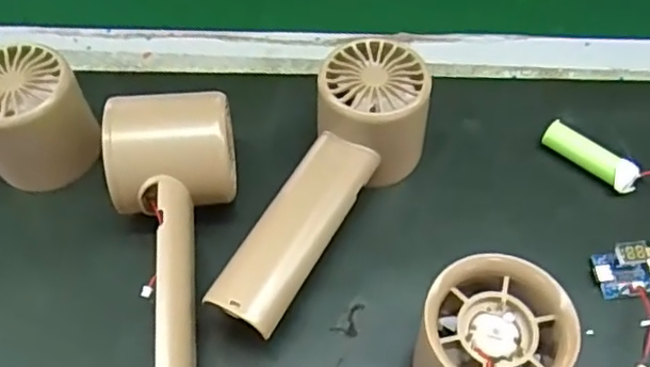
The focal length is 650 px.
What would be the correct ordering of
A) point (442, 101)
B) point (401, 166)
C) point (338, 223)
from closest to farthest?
point (338, 223) < point (401, 166) < point (442, 101)

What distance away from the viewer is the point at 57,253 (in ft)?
1.090

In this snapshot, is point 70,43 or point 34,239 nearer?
point 34,239

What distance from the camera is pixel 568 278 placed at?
316 mm

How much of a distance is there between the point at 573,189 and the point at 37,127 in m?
0.271

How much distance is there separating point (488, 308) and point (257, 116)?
17.8 centimetres

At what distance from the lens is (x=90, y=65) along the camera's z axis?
394mm

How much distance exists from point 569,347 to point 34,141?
25.6 cm

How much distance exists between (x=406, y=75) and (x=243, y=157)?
0.100 meters

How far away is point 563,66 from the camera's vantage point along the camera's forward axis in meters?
0.394

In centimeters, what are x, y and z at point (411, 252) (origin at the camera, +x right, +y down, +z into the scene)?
(4.4, 3.4, 32.7)

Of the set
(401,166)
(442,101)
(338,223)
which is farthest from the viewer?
(442,101)

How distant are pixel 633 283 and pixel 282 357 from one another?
167mm

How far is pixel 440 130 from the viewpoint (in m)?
0.363

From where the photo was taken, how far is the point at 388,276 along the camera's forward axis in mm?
318

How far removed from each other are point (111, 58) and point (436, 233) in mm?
226

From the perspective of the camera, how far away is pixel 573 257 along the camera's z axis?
0.321 meters

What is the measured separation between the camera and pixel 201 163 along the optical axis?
301mm

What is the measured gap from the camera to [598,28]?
2.008 feet

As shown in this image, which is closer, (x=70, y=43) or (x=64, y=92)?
(x=64, y=92)

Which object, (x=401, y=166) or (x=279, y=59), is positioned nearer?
(x=401, y=166)

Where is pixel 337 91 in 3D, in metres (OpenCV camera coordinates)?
(0.006, -0.044, 0.312)

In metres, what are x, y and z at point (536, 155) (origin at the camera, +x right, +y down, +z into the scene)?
(0.115, -0.015, 0.354)
